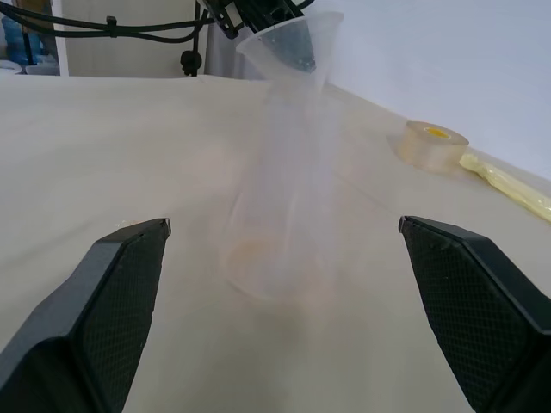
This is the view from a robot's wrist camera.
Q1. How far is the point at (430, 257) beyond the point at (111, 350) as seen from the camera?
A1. Approx. 2.1 cm

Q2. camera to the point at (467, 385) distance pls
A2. Approx. 7.1 cm

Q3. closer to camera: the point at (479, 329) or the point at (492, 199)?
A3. The point at (479, 329)

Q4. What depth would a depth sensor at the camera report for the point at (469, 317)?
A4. Approx. 7.0 cm

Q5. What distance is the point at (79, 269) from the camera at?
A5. Approx. 6.6 cm

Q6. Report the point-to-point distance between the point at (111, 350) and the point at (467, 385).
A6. Approx. 7.3 cm

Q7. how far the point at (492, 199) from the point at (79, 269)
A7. Approx. 51.1 cm

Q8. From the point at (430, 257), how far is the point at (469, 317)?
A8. Approx. 1.8 cm

